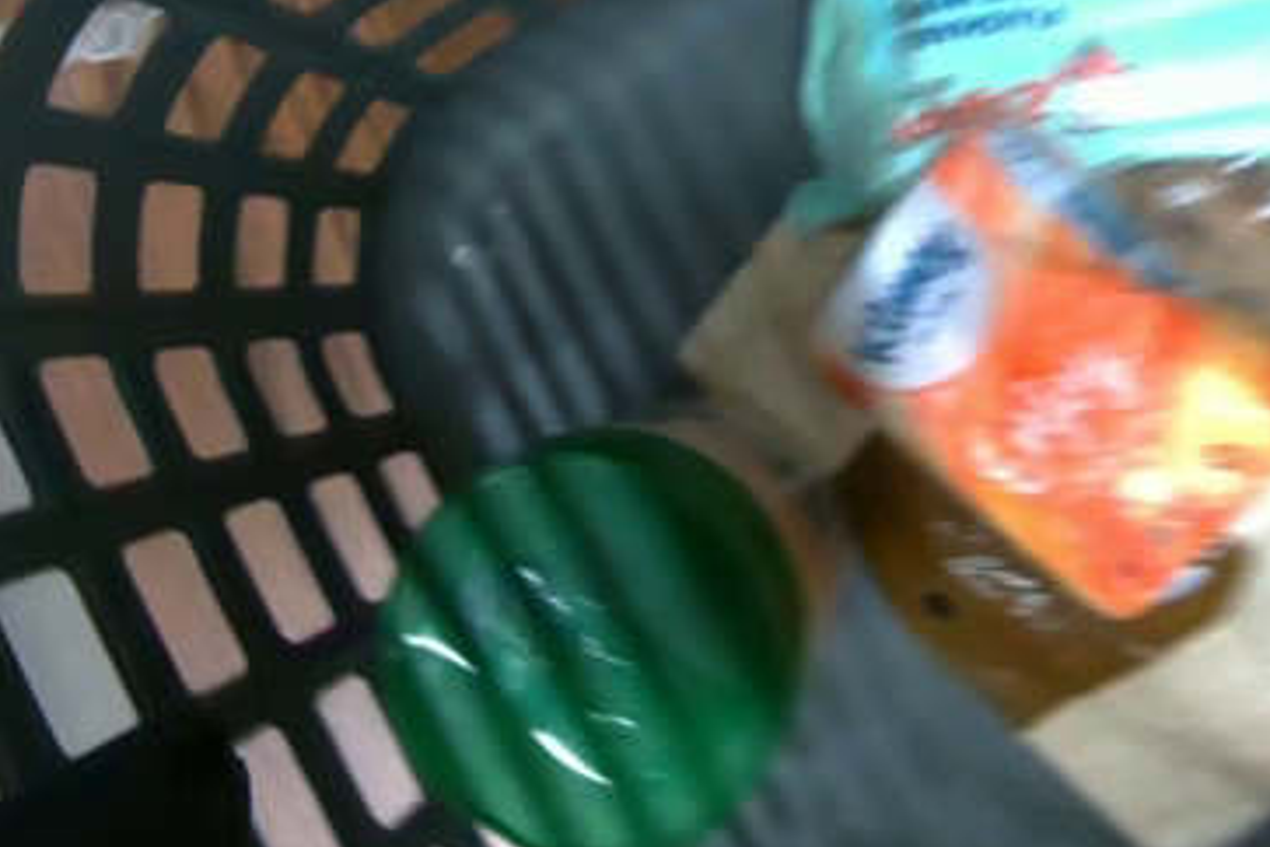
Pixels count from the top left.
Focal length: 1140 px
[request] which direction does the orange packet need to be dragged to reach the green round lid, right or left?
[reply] left
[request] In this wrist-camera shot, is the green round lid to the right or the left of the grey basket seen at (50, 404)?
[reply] right
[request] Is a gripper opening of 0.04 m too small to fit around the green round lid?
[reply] yep
